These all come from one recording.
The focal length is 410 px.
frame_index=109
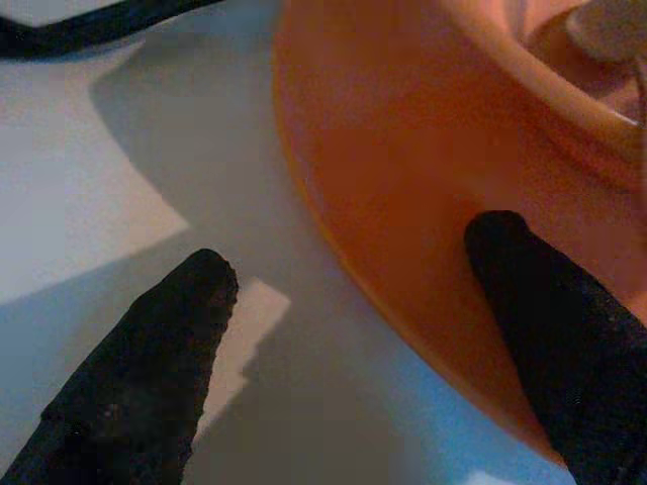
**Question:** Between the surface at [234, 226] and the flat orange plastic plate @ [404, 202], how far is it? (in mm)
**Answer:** 47 millimeters

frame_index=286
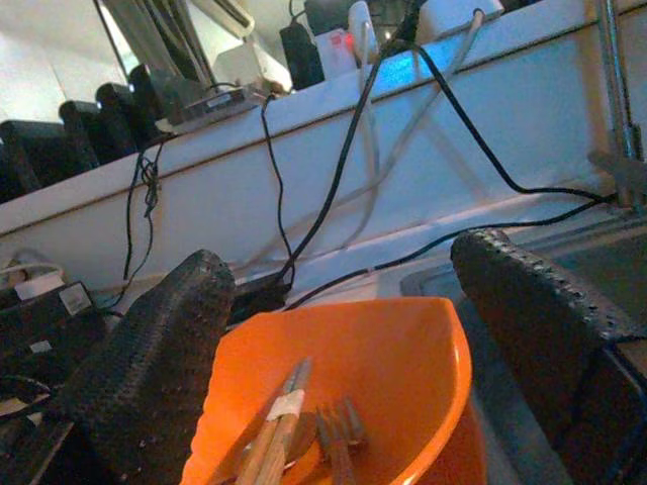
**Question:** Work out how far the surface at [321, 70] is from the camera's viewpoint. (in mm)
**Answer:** 522 millimeters

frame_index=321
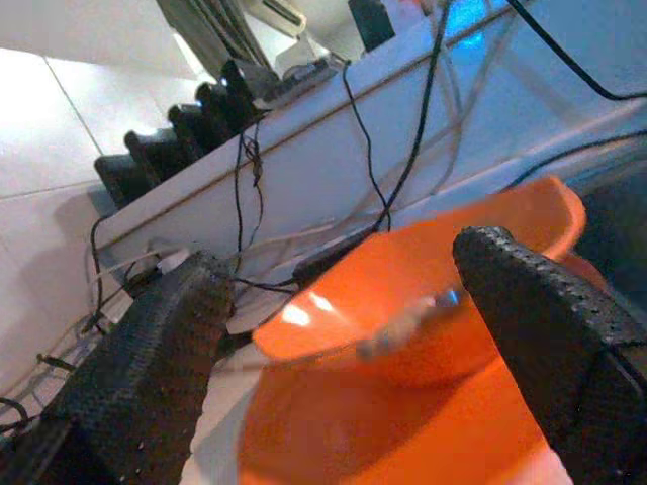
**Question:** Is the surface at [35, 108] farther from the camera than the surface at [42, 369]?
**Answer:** yes

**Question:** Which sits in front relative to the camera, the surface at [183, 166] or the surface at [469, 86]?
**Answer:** the surface at [469, 86]

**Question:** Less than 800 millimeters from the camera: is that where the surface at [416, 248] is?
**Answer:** yes

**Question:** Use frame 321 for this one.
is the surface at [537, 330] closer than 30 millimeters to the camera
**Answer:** no

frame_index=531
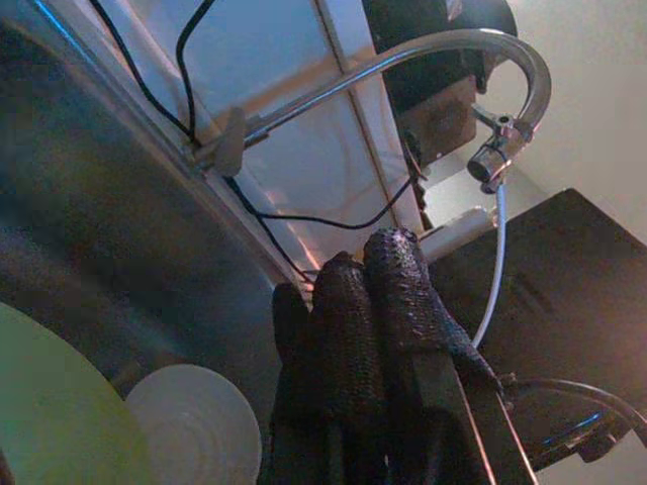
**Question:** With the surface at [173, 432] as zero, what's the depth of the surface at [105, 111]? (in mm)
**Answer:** -85 millimeters

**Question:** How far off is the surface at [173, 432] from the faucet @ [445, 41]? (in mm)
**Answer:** 468 millimeters

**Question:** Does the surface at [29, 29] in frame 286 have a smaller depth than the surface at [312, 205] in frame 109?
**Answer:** no

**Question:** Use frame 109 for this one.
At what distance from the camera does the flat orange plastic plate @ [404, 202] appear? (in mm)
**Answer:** 105 millimeters

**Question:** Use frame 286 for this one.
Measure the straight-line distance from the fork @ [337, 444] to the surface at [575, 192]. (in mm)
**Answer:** 392 millimeters

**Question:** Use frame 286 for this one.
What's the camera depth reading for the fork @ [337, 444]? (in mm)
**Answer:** 226 millimeters

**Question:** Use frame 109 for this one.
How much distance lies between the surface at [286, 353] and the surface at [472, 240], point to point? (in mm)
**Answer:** 52 millimeters

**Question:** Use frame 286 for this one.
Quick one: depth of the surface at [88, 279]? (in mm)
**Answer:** 589 millimeters

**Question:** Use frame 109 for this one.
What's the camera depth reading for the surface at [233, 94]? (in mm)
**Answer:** 143 millimeters

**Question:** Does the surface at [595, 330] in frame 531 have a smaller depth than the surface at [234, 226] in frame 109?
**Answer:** no

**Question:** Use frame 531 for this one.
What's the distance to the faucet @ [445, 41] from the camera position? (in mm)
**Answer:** 382 millimeters

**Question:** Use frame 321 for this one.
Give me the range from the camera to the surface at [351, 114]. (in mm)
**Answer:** 540 millimeters

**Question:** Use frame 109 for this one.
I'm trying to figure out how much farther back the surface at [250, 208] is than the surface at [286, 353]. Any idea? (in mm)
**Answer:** 21 millimeters

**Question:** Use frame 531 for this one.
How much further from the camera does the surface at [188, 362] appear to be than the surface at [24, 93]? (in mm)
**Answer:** 210 millimeters

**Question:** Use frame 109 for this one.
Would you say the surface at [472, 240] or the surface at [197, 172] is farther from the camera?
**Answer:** the surface at [197, 172]

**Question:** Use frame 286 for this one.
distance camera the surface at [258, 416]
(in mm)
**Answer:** 267 millimeters

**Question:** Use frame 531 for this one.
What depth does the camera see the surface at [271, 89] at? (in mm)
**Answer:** 446 millimeters

